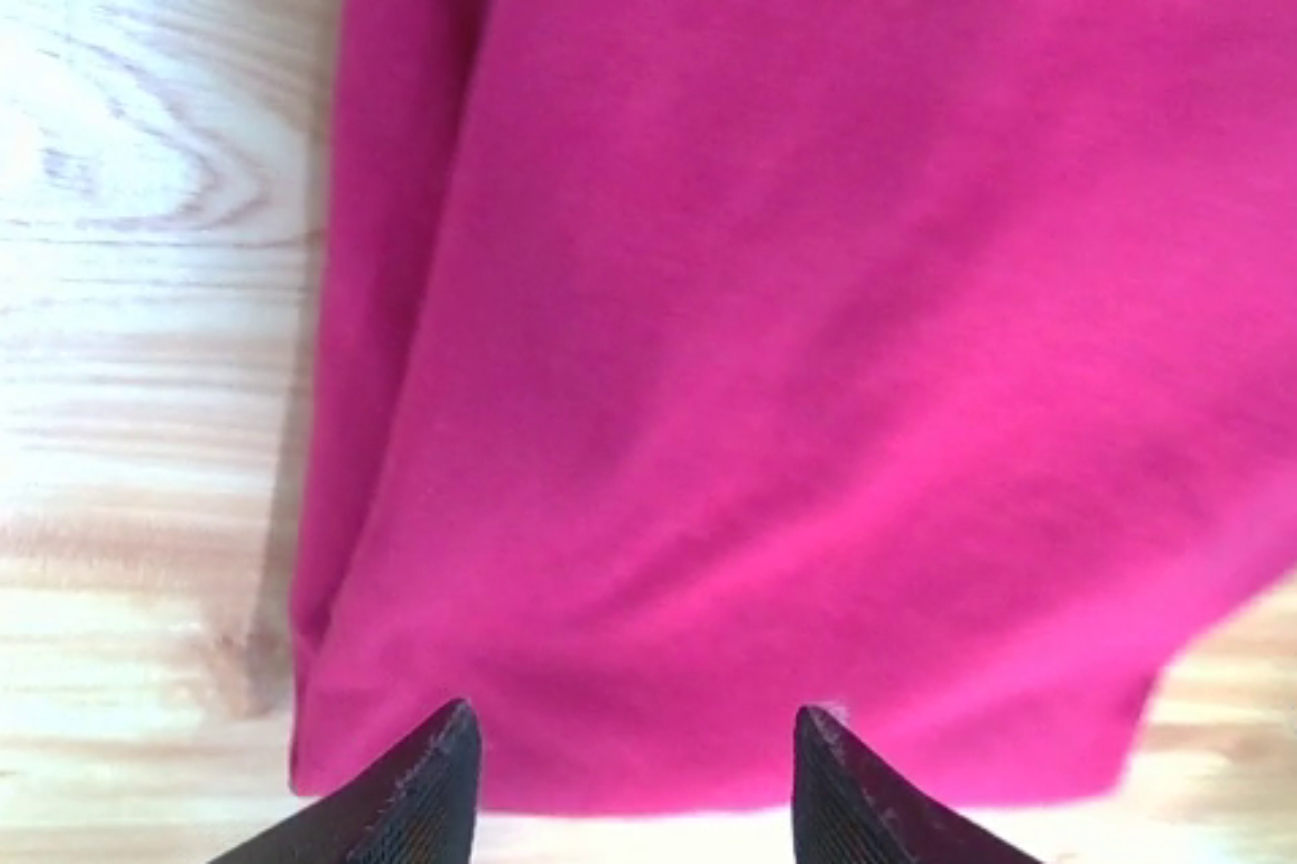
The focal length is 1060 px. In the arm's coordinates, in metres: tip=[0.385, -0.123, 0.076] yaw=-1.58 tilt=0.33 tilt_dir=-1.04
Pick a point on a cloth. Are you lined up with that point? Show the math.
Cloth: pixel (873, 323)
Where the gripper would land: (561, 543)
Offset right in the picture: about 0.056 m
Offset up in the picture: about 0.033 m
Picture right, in the arm's axes = (cos(yaw), sin(yaw)) = (cos(-1.58), sin(-1.58)) = (-0.009, -1.000)
Picture up, in the arm's axes = (-sin(yaw), cos(yaw)) = (1.000, -0.009)
Move = offset right * picture right + offset up * picture up = 0.056 * (-0.009, -1.000) + 0.033 * (1.000, -0.009) = (0.032, -0.056) m
New position = tip + move = (0.385, -0.123) + (0.032, -0.056) = (0.417, -0.179) m
Distance to move = sqrt(0.032^2 + (-0.056)^2) = 0.064 m
Lined up (within 0.02 m)? 0.064 >= 0.02, so no
